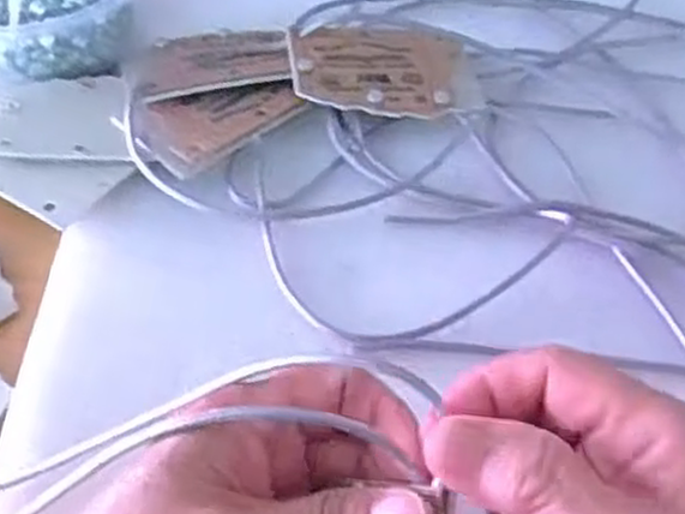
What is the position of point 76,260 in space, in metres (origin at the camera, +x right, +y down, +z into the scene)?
(-0.104, 0.001, 0.358)

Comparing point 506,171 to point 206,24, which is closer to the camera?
point 506,171

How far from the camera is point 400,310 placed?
35.4 centimetres

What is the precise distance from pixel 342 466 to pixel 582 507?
79mm

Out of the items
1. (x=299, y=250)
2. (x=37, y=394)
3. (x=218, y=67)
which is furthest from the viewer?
(x=218, y=67)

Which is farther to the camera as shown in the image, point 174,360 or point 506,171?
point 506,171

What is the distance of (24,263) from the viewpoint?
1.200 feet

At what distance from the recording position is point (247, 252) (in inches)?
14.27

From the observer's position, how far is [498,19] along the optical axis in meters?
0.45

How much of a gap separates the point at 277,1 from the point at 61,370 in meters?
0.23

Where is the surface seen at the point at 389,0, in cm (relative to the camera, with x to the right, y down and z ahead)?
(2.3, -12.8, 45.5)

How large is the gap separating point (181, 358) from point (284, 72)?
0.484ft

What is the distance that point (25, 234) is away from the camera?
373 millimetres

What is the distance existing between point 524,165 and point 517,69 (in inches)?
2.27

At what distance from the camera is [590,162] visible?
39.7 centimetres

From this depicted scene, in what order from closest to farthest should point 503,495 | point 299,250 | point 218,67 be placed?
point 503,495, point 299,250, point 218,67

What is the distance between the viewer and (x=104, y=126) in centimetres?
39.2

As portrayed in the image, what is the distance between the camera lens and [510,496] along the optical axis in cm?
21.9

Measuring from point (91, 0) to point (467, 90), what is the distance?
0.17 metres

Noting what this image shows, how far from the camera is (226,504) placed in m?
0.23

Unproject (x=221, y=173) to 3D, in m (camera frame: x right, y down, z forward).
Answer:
(-0.051, -0.035, 0.383)

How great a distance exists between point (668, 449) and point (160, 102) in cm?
26.3

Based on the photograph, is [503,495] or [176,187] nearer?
[503,495]
